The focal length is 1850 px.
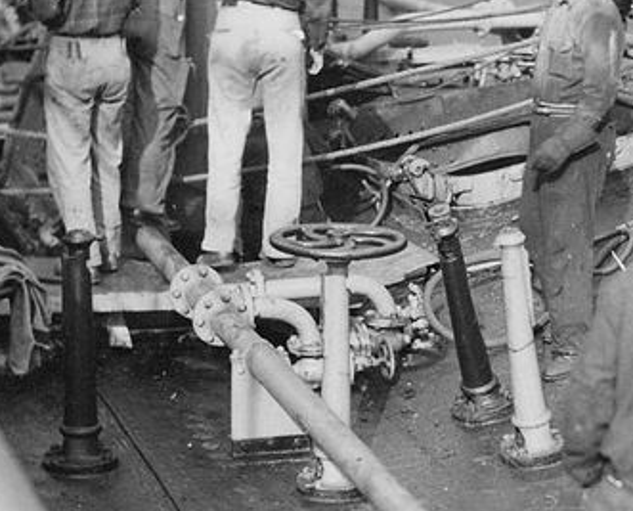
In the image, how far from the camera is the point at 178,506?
298 inches

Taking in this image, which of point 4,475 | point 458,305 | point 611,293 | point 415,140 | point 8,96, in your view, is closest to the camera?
point 4,475

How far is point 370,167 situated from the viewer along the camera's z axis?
1116cm

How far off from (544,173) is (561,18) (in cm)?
71

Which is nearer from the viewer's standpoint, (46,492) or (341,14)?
(46,492)

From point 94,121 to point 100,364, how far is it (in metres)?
1.38

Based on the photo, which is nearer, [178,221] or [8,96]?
[178,221]

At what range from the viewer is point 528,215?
8724mm

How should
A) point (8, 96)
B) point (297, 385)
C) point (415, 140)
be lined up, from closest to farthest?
point (297, 385) → point (415, 140) → point (8, 96)

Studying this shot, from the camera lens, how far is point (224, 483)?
7817 millimetres

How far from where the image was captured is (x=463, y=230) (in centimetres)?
1049

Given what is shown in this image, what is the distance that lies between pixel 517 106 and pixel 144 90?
2.13m

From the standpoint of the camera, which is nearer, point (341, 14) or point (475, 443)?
point (475, 443)

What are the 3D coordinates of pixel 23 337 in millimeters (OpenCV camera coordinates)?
(-1397, 395, 9009)

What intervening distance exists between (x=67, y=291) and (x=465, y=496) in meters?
1.90

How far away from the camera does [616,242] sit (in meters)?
9.45

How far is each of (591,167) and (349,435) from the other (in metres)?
2.86

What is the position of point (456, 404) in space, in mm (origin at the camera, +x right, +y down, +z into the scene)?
(635, 680, 8414)

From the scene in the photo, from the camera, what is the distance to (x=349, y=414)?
7713 mm

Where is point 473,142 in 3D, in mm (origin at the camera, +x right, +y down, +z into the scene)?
(936, -675, 11040)

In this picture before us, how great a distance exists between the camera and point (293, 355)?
8099mm

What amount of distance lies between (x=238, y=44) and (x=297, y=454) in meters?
2.46

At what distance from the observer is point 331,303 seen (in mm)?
7587
